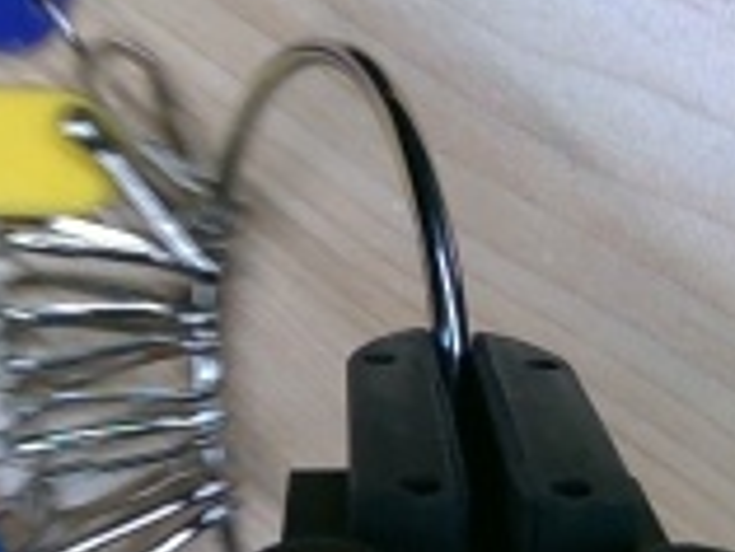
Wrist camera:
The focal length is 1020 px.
Question: Calculate the distance from the point at <358, 100> to the point at <587, 297>.
A. 0.04 meters
B. 0.05 meters
Answer: B

Question: Say which is more distant from the camera: the point at <358, 100> or the point at <404, 544>.
A. the point at <404, 544>
B. the point at <358, 100>
Answer: B

Question: Can you tell if the point at <259, 236> is more than 0.1 meters away from the camera?
A. Yes
B. No
Answer: A

Question: How far does the camera sit from the point at <133, 343>?
A. 0.47 meters
B. 0.18 meters
C. 0.11 meters
D. 0.29 meters
Answer: B

Question: Tell me the distance from the camera to the point at <615, 268>.
A. 0.19 meters
B. 0.11 meters
Answer: A

